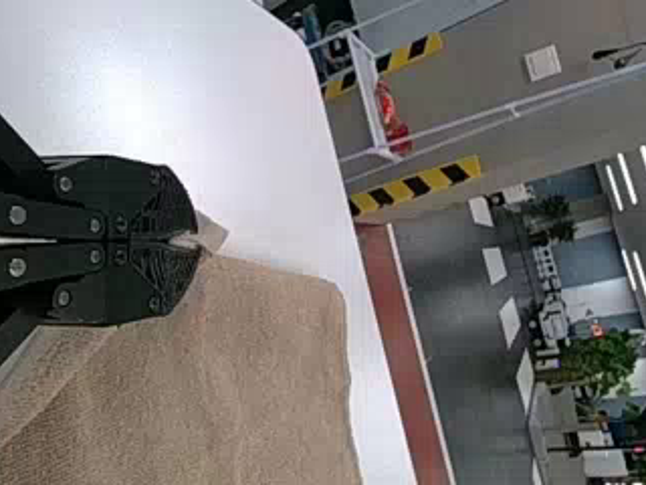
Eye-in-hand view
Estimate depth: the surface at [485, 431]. approx. 3.95 m
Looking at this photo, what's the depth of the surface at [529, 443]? approx. 5.63 m
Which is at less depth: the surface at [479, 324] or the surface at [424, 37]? the surface at [424, 37]
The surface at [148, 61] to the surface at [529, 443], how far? approx. 6.64 m
